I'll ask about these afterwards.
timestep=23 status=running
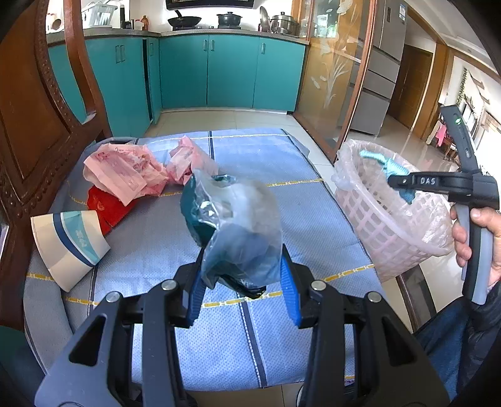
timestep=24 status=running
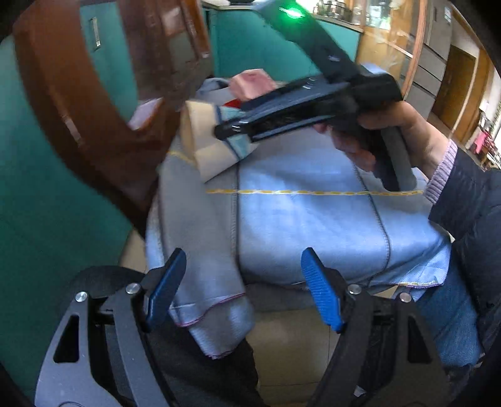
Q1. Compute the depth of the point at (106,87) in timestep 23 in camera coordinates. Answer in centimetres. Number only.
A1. 58.9

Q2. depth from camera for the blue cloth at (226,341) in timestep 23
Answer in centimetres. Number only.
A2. 13.4

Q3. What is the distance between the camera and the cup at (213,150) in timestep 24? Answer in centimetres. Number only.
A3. 19.8

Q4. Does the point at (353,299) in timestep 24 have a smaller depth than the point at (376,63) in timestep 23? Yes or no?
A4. yes

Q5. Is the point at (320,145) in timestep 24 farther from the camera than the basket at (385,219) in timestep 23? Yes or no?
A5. yes

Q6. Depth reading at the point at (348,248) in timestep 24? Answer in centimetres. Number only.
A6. 16.1

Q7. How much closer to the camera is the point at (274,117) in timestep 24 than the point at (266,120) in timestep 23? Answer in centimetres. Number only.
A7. 143.1

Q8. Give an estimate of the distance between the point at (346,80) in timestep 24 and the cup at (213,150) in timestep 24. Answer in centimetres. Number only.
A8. 14.6

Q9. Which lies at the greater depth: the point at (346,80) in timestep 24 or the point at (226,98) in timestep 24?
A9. point at (226,98) in timestep 24

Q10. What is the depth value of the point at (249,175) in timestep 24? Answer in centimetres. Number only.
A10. 21.1

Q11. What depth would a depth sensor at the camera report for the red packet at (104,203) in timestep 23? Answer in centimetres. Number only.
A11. 20.0

